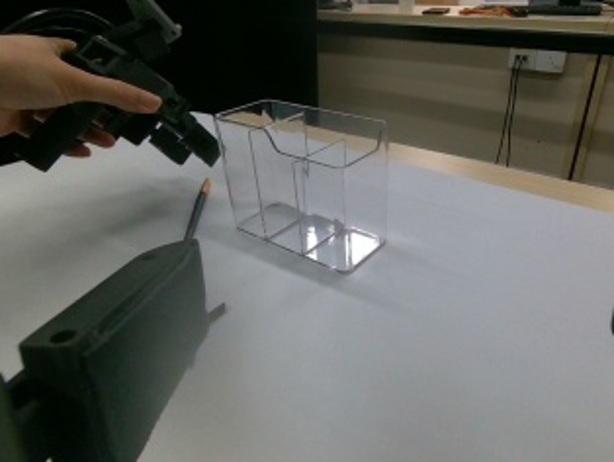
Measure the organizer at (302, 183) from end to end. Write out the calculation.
True span ≈ 12.3 cm
Edges: (301, 104), (301, 255)
Apparent span = 255 − 104 = 151 px
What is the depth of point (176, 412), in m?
0.22
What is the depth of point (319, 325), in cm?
27.0
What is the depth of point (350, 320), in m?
0.27
